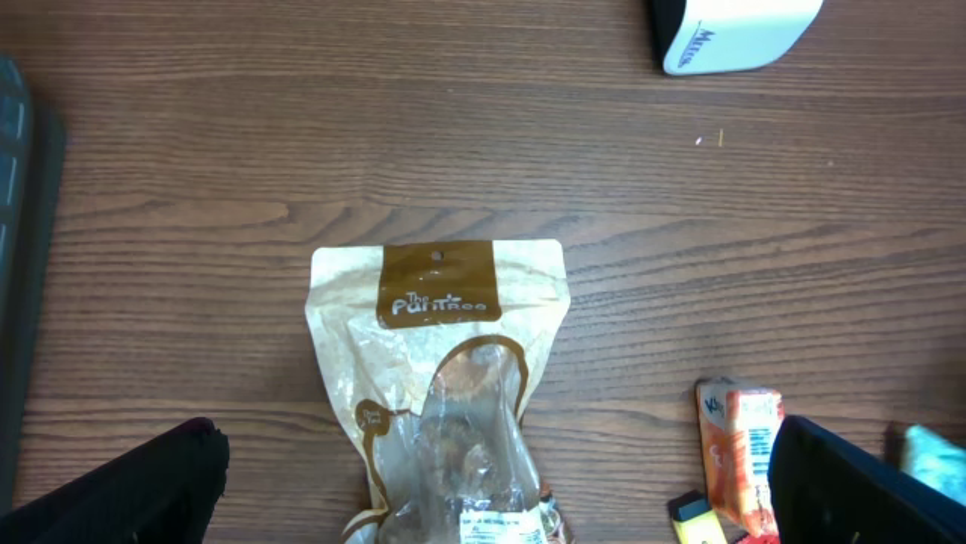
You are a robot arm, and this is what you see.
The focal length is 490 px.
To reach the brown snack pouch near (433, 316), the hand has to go left.
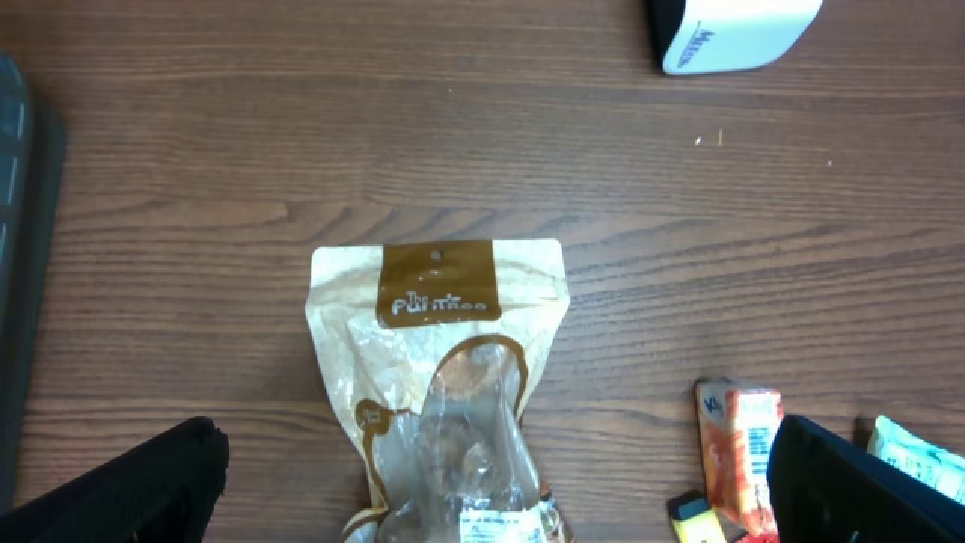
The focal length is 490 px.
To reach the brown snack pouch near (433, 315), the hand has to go left.
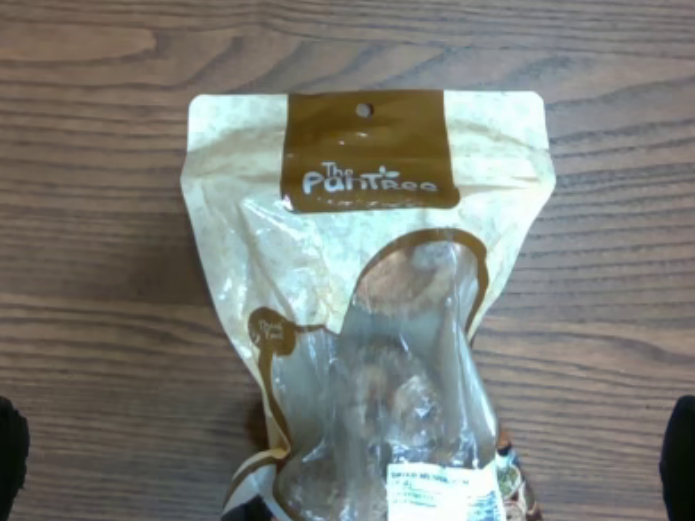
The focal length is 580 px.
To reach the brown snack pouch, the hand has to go right.
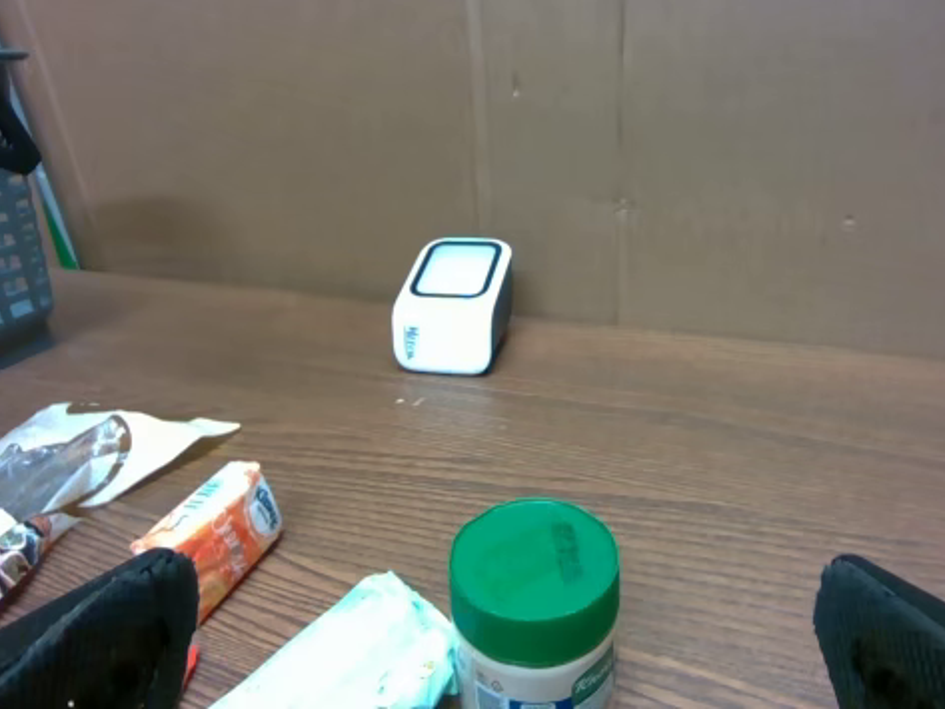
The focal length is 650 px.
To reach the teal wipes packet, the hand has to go left.
